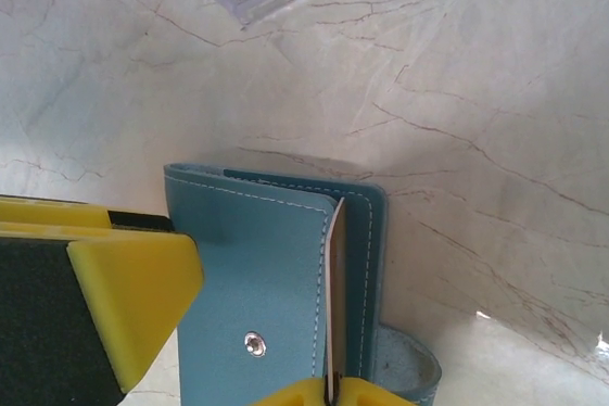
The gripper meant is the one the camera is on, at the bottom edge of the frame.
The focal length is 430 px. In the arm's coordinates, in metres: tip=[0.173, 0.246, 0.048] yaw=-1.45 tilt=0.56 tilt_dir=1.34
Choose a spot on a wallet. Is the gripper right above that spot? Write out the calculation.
Wallet: at (254, 330)
Going straight down, the gripper lands at: (400, 328)
Error right in the image ≈ -0.043 m
Error up in the image ≈ -0.004 m
Image right, in the arm's axes = (cos(yaw), sin(yaw)) = (cos(-1.45), sin(-1.45)) = (0.121, -0.993)
Image up, in the arm's axes = (-sin(yaw), cos(yaw)) = (0.993, 0.121)
Move = error right * image right + error up * image up = -0.043 * (0.121, -0.993) + (-0.004) * (0.993, 0.121) = (-0.009, 0.042) m
New position = tip + move = (0.173, 0.246) + (-0.009, 0.042) = (0.164, 0.288) m
Length of the move = sqrt((-0.009)^2 + 0.042^2) = 0.043 m
Lined up (within 0.02 m)? 0.043 >= 0.02, so no
